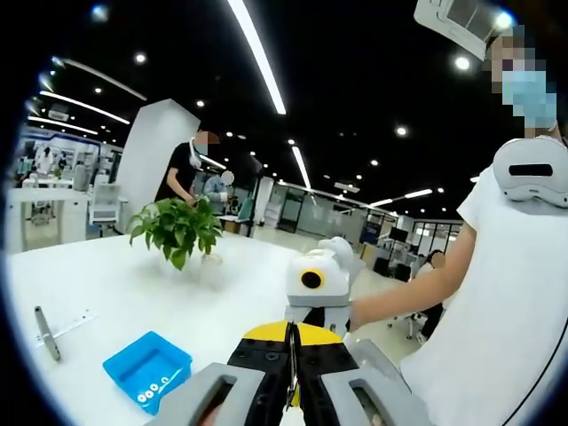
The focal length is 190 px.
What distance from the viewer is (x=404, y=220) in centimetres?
534.1

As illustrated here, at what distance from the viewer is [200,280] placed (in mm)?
681

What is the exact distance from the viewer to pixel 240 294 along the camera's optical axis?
27.06 inches

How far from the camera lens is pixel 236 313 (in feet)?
1.812

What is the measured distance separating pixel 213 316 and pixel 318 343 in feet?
1.752

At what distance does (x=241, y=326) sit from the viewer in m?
0.496

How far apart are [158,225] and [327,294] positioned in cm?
63.7

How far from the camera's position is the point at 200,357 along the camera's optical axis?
0.319 meters

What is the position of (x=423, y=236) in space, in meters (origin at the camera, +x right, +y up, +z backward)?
(4.245, -0.190, -5.148)

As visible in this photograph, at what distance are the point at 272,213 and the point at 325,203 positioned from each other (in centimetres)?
153.8

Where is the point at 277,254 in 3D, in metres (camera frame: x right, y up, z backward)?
(-0.139, -0.184, -1.456)

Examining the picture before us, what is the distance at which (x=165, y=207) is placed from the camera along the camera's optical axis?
1.931 ft

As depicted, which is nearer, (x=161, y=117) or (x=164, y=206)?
(x=164, y=206)

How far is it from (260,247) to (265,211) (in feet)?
12.799

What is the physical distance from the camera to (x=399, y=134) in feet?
7.955

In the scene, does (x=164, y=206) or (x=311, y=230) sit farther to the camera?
(x=311, y=230)

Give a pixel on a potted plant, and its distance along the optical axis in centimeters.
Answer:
(178, 231), 53.9 centimeters

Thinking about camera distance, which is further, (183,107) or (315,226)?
(315,226)

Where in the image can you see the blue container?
[138, 359]
